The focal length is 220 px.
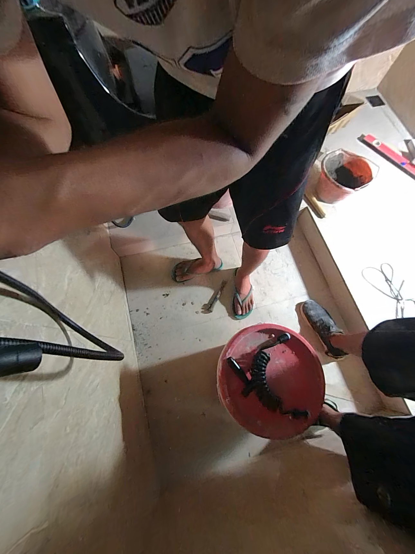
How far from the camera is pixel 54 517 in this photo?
338mm

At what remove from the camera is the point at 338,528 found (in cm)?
70.3

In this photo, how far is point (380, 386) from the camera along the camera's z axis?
635 mm

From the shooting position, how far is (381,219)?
1.268 m

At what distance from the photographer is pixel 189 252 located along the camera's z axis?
1150 millimetres

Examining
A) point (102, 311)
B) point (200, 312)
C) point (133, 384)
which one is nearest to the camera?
point (102, 311)

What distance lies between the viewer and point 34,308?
1.337 feet

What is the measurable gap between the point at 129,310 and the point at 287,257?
82.9cm

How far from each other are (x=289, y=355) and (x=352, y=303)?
1.712 ft

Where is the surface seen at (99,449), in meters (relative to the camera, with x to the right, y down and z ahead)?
(-0.243, 0.390, 0.505)

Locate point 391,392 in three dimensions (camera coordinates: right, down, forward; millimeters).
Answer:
(506, 317, 614)

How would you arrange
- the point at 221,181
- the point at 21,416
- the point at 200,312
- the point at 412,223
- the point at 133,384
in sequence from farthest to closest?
the point at 412,223 > the point at 200,312 > the point at 133,384 > the point at 21,416 > the point at 221,181

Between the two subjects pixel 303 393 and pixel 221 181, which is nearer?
pixel 221 181

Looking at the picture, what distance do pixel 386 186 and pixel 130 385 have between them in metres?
1.652

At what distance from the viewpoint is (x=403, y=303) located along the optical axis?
100.0cm

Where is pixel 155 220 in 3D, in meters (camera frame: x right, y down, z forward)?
(-0.259, -0.283, 1.116)

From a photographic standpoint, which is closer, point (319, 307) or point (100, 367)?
point (100, 367)

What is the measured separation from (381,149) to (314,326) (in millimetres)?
1103

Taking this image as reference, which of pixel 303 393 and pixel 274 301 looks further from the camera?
pixel 274 301

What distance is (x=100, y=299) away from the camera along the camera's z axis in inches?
28.87

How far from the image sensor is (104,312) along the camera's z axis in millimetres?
750

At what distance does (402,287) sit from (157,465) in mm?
1265

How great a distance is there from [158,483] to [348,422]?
66.7 centimetres
